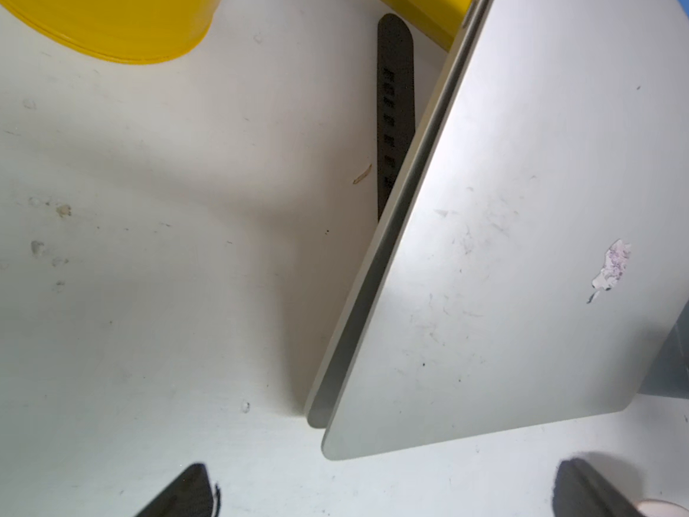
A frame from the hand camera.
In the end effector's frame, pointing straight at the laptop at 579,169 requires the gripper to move up.
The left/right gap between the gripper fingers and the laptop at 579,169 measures 8.2 centimetres right.
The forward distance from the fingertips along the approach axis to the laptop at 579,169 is 10.6 centimetres.
